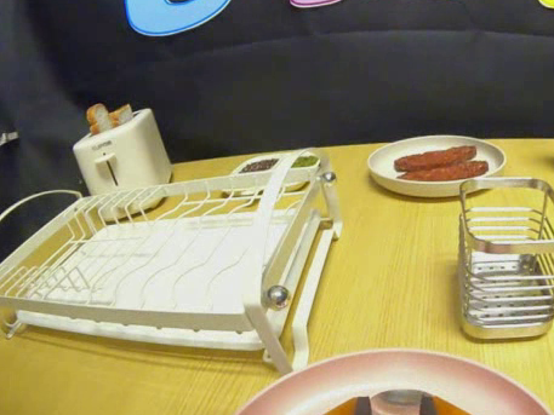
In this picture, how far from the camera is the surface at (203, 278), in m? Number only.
0.397
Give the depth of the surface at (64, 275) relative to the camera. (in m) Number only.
0.475
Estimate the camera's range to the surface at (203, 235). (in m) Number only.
0.487
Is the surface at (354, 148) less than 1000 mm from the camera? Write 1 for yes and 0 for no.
1
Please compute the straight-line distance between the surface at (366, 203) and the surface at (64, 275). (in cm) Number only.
41.8
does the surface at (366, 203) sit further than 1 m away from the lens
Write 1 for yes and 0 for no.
0
